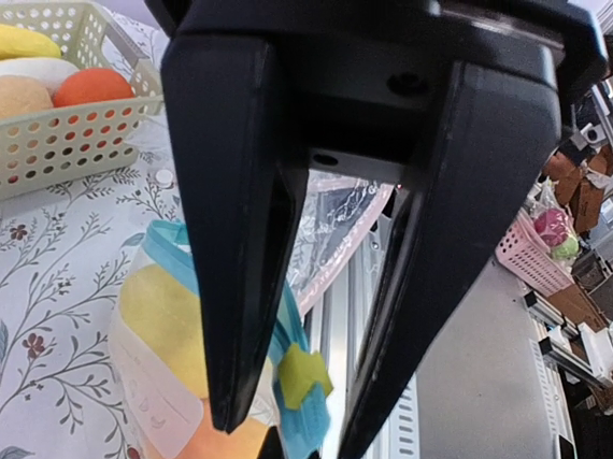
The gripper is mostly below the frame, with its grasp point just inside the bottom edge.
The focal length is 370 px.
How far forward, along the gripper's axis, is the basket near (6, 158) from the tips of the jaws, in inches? 5.5 in
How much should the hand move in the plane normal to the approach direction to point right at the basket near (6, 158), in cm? 19.2 cm to the left, then 6.2 cm up
